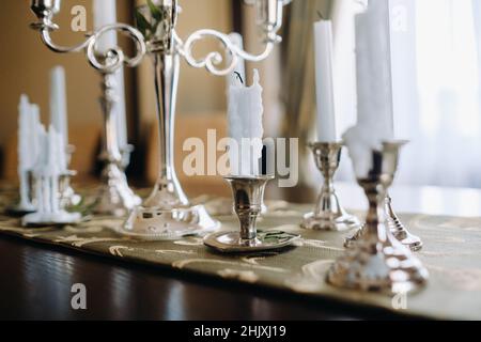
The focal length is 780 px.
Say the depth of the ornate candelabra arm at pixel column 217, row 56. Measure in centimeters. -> About 88 centimeters from the camera.
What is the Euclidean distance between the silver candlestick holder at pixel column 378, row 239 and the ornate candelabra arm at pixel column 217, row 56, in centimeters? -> I'd say 36 centimeters.
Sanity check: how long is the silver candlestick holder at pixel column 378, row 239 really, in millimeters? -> It's about 113 millimeters long.
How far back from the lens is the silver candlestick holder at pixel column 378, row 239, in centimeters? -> Around 60 centimeters.
